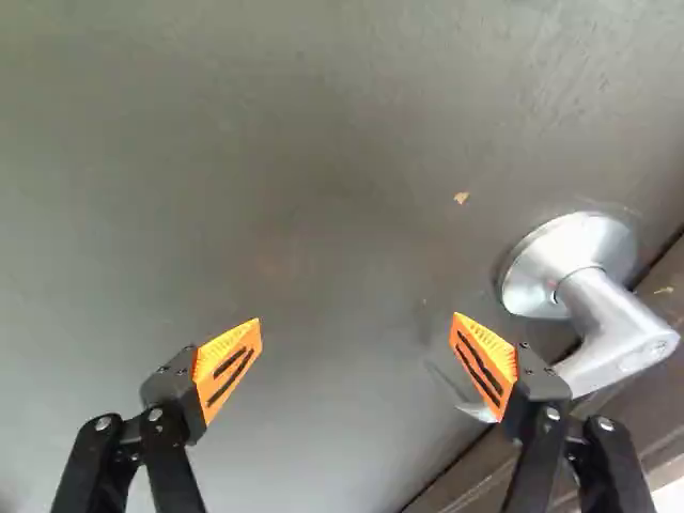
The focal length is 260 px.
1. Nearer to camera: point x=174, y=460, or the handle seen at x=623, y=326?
point x=174, y=460
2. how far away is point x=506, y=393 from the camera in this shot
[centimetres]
about 12.1cm
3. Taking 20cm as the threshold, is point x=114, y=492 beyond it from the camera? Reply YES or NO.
NO
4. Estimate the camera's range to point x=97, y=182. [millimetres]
about 143mm
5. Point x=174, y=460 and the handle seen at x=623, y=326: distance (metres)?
about 0.203m
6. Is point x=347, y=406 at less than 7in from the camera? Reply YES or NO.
NO
